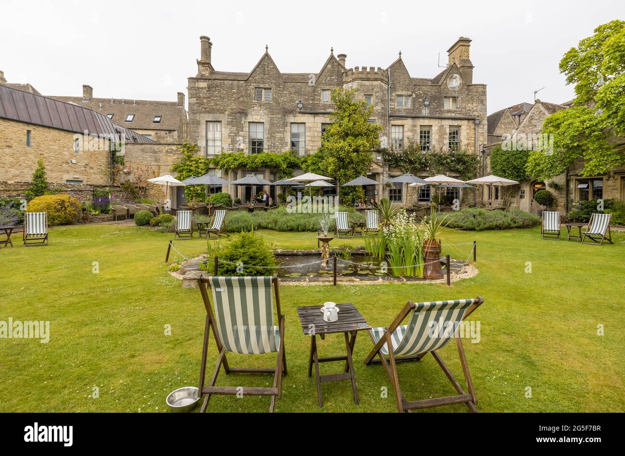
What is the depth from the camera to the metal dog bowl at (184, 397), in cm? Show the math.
Opposite edges: (165, 398), (199, 398)
Real span parallel to the image plane ~ 30.5 cm
Span in pixels = 199 - 165 = 34 px
Focal length ~ 320 px
Depth = focal length * real span / span in pixels = 320 * 30.5 / 34 = 287.1 cm
